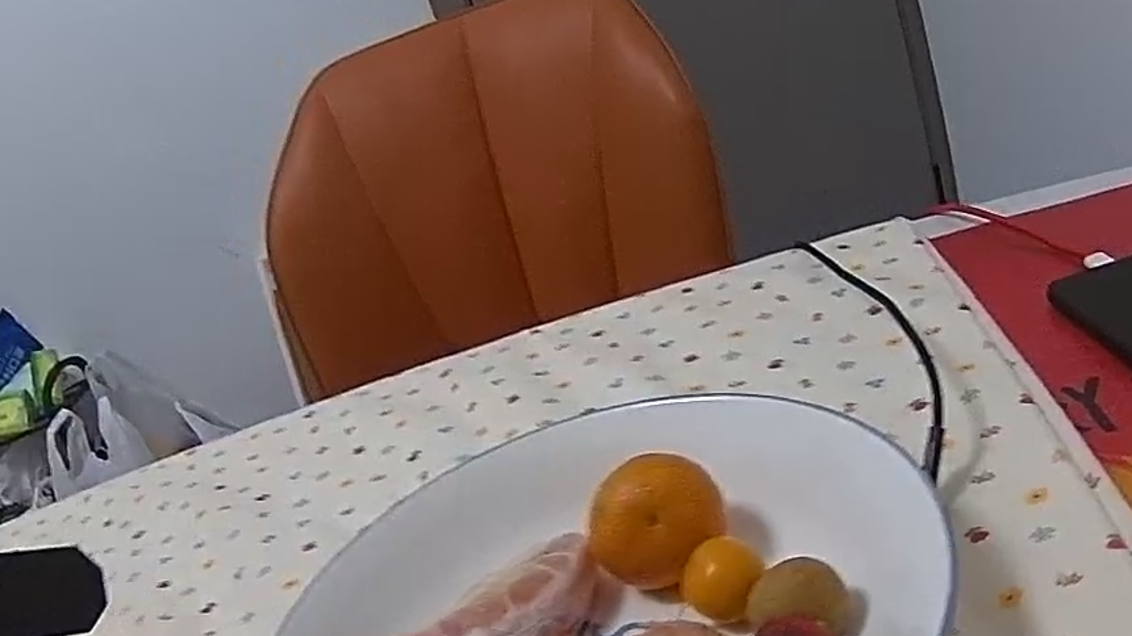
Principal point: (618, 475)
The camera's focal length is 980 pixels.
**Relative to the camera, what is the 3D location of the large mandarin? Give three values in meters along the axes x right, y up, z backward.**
(0.009, -0.028, -0.298)

